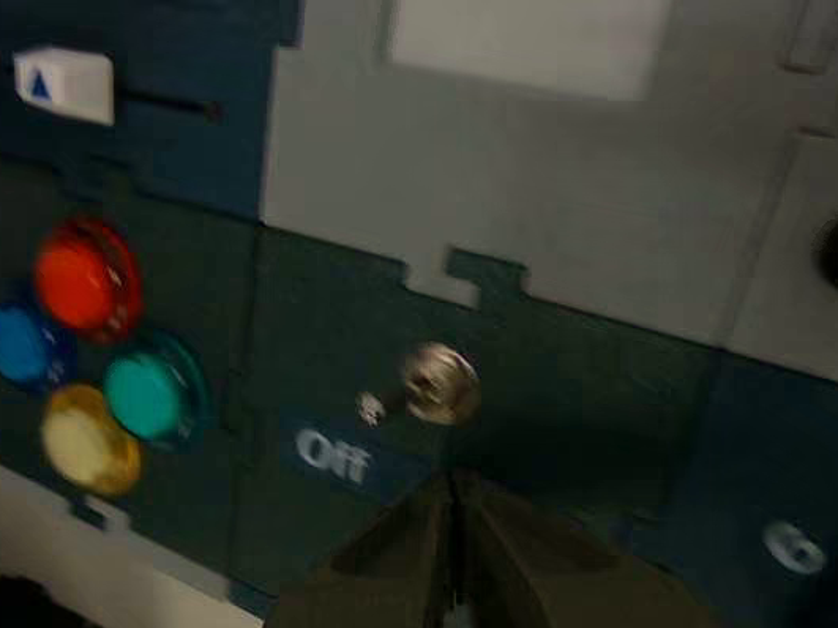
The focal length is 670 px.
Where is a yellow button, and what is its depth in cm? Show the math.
Location: (90, 448)
Edges: (52, 395), (122, 491)
Size in the image = √((122 − 52)² + (491 − 395)²) = 119 px
Real size ≈ 3.4 cm
Distance = focal length × real size / size in the image = 670 × 3.4 / 119 = 19.1 cm
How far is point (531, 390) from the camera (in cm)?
13.5
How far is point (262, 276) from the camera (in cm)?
15.4
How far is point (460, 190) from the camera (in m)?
0.13
